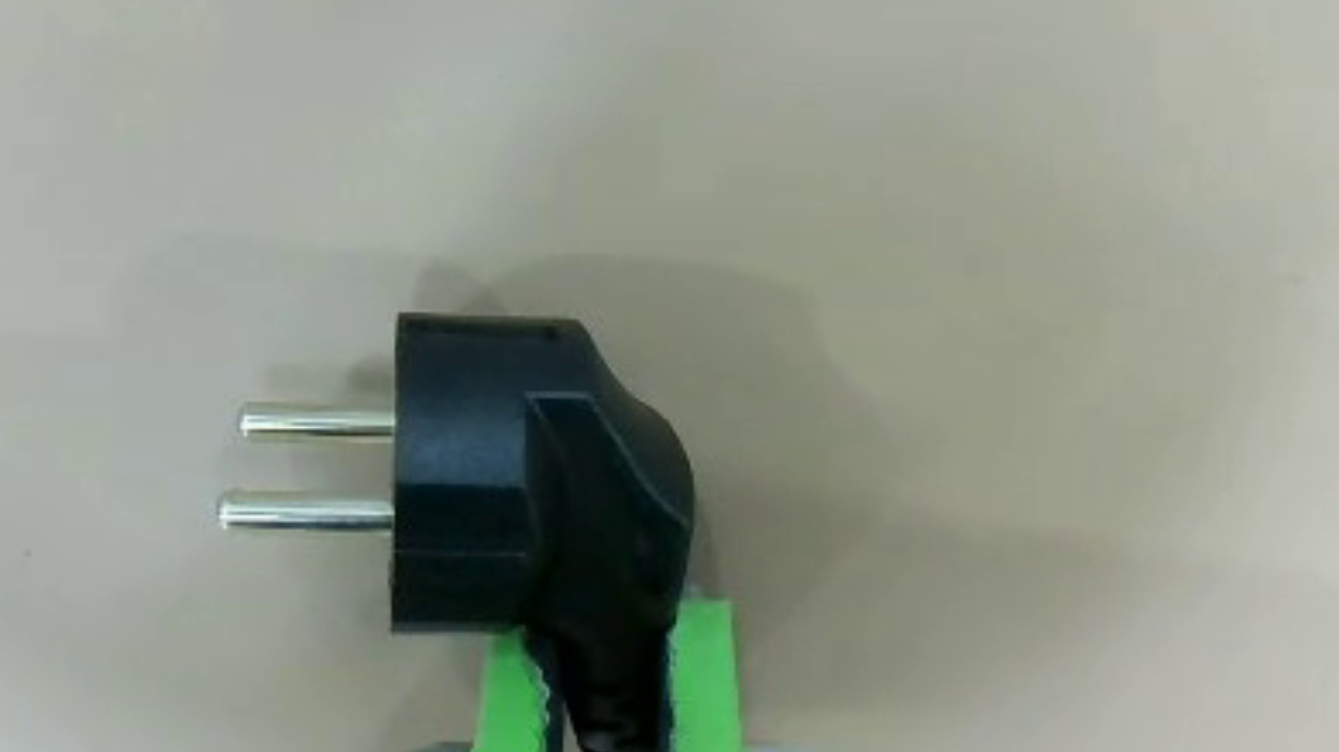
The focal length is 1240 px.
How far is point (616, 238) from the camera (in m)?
0.15
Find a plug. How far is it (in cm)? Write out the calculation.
Pixel: (540, 513)
Edge pixels: (424, 629), (599, 358)
Size in pixels = √((599 − 424)² + (629 − 358)²) = 323 px
True size ≈ 3.3 cm
Distance = focal length × true size ÷ size in pixels = 1240 × 3.3 ÷ 323 = 12.7 cm
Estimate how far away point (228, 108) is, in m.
0.15
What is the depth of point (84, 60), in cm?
14.5
